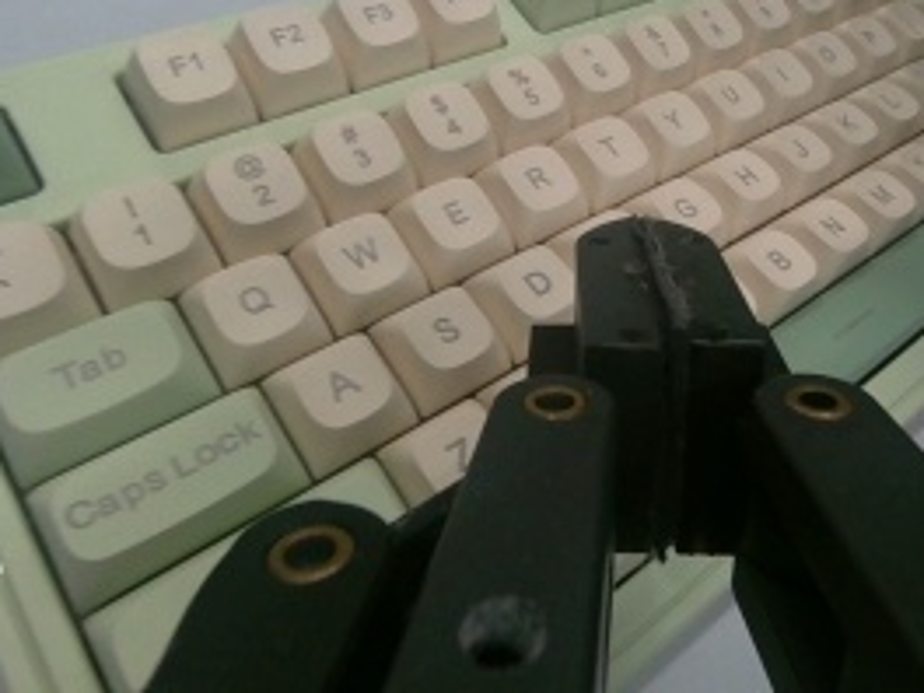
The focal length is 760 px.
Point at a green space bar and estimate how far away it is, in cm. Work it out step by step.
Position in the image: (873, 313)
Opposite edges: (875, 258), (922, 324)
Size in the image = √((922 − 875)² + (324 − 258)²) = 81 px
True size ≈ 1.6 cm
Distance = focal length × true size / size in the image = 760 × 1.6 / 81 = 15.0 cm
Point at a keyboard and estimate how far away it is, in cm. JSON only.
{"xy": [201, 236], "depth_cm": 12.0}
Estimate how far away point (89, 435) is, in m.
0.102
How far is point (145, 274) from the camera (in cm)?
11.4
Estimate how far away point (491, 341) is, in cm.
12.5
